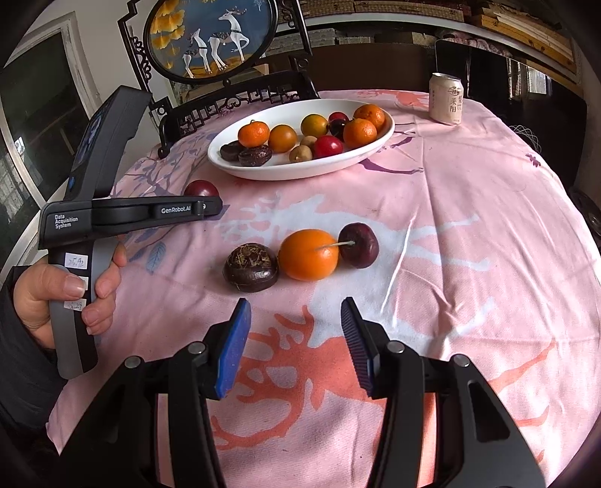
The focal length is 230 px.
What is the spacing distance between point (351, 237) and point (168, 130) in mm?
546

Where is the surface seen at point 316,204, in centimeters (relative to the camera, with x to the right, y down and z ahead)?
(1.8, -3.7, 21.2)

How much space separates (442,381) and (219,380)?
7.9cm

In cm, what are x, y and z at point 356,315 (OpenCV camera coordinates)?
(2.7, 3.2, 9.9)

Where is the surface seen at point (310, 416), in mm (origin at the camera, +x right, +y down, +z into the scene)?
(7, 94, 101)

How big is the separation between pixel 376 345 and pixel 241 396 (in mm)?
89

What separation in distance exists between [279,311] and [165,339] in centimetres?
9.4

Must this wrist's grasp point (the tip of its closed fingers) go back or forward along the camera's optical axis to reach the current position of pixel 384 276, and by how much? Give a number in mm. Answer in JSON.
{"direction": "forward", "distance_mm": 21}

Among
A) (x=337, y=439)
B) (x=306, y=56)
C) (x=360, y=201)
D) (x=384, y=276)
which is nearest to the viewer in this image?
(x=337, y=439)

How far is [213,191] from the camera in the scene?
0.228m

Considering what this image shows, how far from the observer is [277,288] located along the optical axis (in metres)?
0.162

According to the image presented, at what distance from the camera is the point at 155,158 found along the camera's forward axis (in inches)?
18.47

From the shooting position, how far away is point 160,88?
103.9 centimetres

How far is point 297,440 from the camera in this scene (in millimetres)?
92

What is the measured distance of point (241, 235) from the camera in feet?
0.677

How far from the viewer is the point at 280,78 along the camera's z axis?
0.423m

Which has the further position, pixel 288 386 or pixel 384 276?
pixel 384 276

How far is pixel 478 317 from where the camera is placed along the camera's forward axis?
0.109 m

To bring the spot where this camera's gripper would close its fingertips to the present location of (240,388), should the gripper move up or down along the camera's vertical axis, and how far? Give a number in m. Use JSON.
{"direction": "down", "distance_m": 0.050}

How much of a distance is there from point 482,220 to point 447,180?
63 mm

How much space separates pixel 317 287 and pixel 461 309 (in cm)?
10.0

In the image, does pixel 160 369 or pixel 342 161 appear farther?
pixel 342 161

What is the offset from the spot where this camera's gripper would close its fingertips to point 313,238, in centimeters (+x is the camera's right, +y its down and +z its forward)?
(0.9, -4.1, 1.8)

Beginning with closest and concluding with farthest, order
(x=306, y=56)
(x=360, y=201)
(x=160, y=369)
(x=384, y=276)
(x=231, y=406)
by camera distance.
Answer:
(x=160, y=369)
(x=231, y=406)
(x=384, y=276)
(x=360, y=201)
(x=306, y=56)

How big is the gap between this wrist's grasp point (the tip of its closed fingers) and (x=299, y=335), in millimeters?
21

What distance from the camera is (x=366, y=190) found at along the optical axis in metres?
0.212

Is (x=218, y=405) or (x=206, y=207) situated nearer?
(x=218, y=405)
